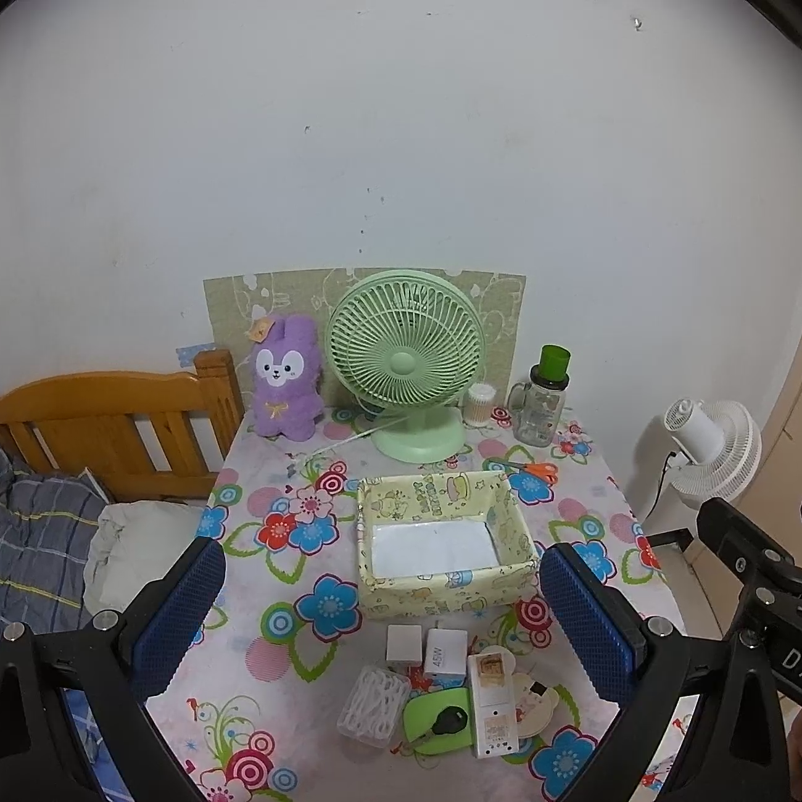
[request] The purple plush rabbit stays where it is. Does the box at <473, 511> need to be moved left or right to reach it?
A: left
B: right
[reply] A: left
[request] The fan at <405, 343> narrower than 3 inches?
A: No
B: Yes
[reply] A: No
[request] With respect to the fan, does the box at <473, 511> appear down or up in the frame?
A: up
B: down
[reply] B: down
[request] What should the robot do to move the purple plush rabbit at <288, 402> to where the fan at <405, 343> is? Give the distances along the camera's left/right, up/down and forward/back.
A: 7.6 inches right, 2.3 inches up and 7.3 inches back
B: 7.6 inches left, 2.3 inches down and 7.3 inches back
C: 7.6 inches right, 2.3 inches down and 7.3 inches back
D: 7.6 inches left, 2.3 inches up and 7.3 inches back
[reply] A: 7.6 inches right, 2.3 inches up and 7.3 inches back
